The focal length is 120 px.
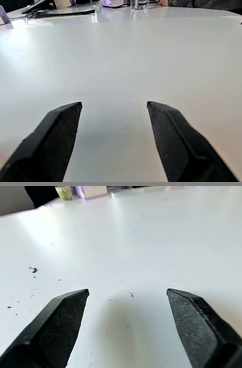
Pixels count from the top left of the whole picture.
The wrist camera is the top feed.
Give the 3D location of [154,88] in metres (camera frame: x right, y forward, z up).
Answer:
(0.045, 0.157, 0.003)

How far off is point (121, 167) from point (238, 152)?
0.100 meters

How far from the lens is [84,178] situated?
83 millimetres

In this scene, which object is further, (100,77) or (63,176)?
(100,77)

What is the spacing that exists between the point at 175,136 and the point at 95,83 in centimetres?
13.5

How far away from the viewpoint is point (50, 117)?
0.222 ft

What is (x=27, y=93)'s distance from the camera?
163 mm

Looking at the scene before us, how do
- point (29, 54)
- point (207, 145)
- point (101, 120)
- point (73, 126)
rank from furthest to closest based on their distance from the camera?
point (29, 54) → point (101, 120) → point (73, 126) → point (207, 145)

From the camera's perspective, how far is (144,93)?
0.152 meters

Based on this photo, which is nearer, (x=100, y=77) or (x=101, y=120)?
(x=101, y=120)

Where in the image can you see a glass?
(138, 2)

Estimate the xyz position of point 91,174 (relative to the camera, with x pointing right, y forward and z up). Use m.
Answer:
(-0.022, 0.085, -0.063)

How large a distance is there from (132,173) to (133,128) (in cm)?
3.8

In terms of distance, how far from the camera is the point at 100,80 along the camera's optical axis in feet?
0.577

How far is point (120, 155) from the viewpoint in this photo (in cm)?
9.5

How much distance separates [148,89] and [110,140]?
8.4cm

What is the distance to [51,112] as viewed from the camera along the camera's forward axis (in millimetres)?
71

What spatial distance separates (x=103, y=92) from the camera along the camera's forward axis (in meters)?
0.157
